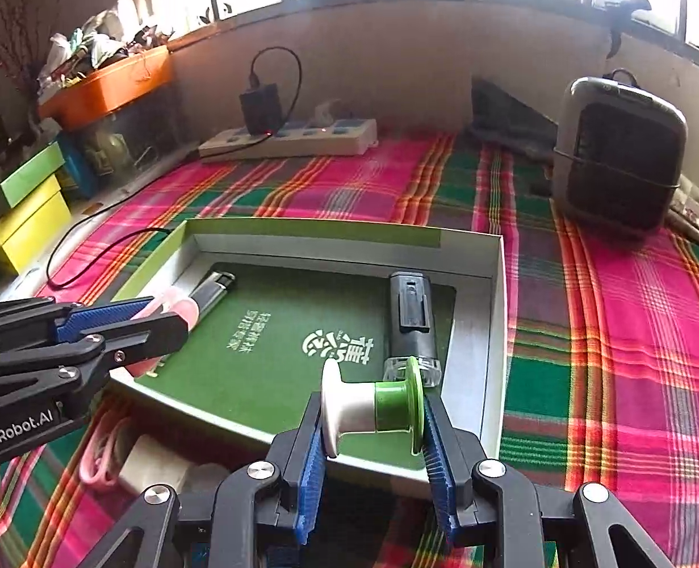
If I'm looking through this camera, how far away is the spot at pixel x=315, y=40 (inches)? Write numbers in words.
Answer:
Sixteen inches.
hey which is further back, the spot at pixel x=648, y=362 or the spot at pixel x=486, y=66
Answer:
The spot at pixel x=486, y=66.
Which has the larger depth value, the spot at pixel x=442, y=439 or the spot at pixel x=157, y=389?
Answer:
The spot at pixel x=157, y=389.
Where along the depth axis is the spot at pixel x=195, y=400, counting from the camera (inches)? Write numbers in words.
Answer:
Seven inches.
